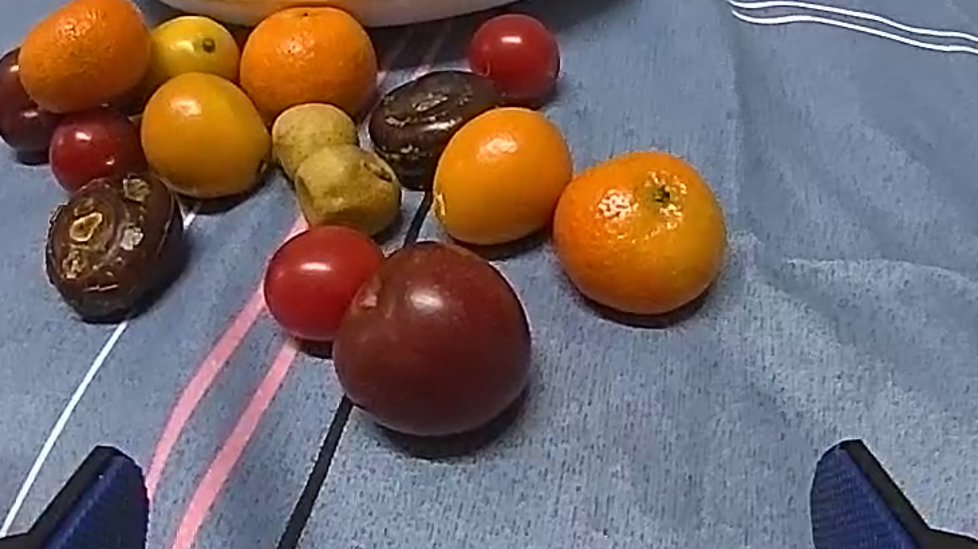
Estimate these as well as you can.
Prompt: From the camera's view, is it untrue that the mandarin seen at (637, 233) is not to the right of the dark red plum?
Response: yes

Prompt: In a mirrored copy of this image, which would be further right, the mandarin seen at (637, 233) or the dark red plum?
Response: the dark red plum

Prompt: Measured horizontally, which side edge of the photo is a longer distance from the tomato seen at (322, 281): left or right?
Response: right

